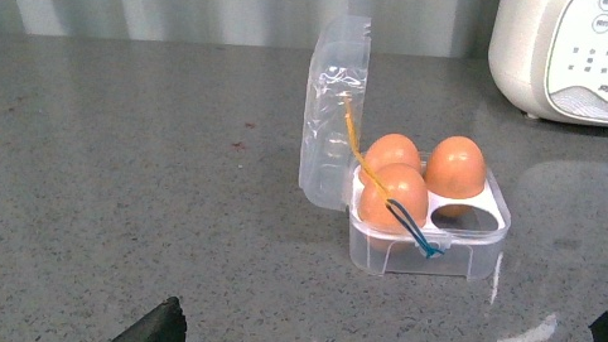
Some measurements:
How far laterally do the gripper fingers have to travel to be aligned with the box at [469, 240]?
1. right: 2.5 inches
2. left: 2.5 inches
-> 1
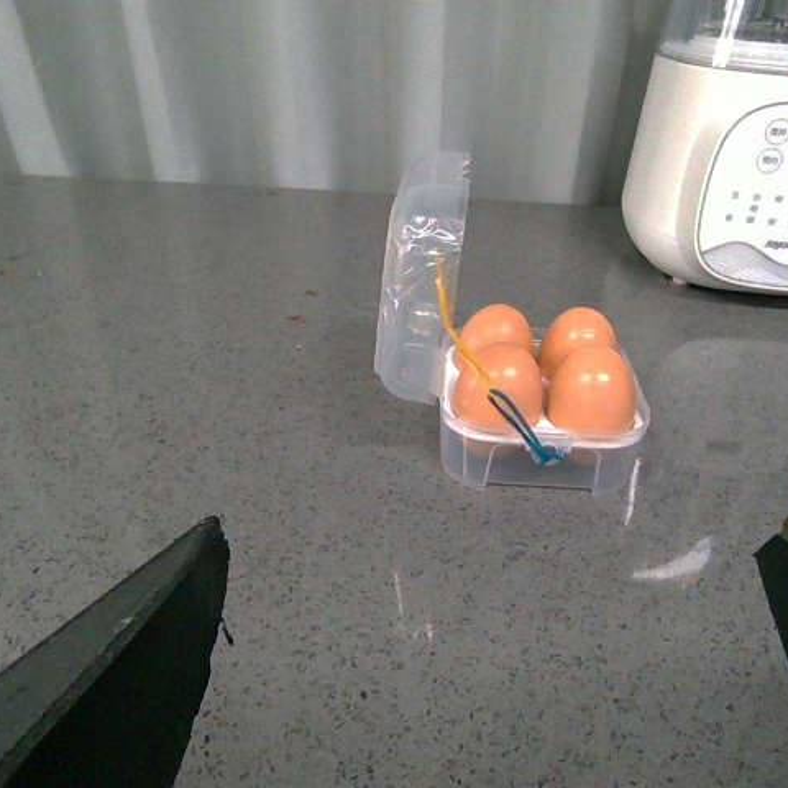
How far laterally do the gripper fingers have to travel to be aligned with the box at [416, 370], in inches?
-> left: 0.7 inches
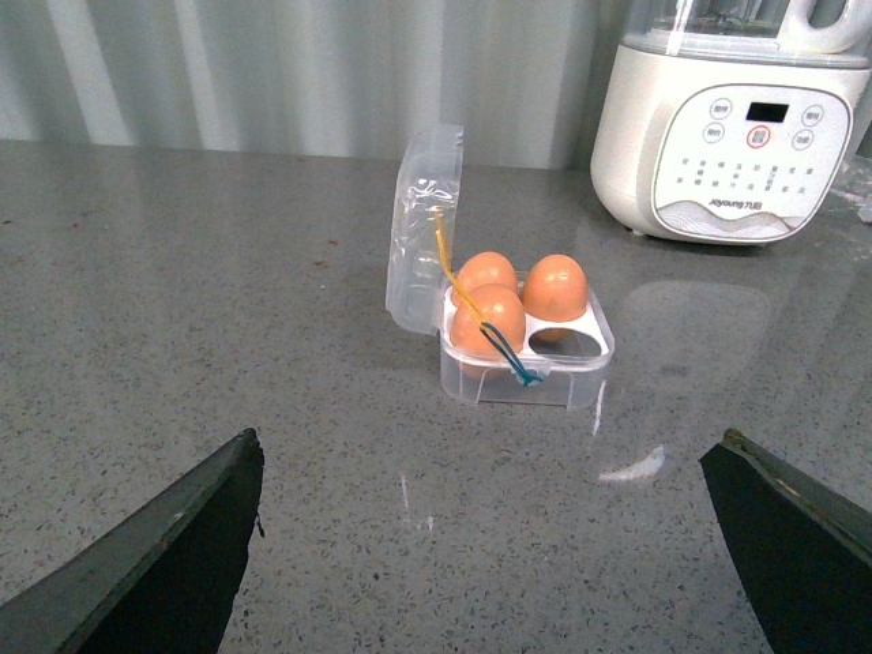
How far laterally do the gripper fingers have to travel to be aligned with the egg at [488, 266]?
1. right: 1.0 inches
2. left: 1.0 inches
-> 1
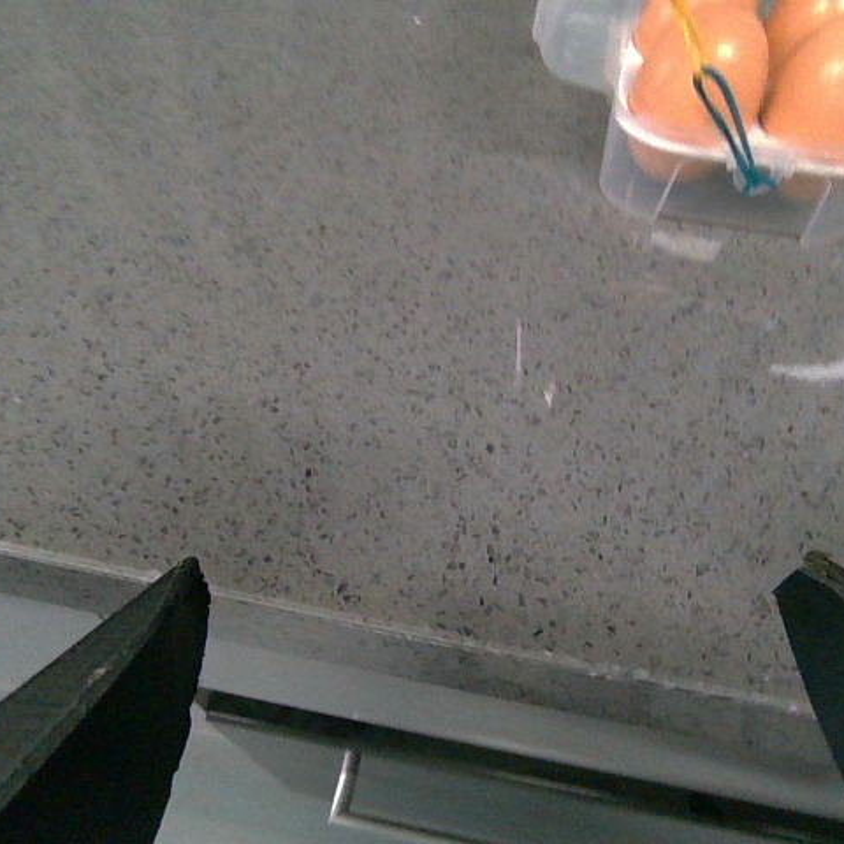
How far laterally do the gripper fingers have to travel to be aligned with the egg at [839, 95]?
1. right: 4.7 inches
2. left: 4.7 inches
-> 1
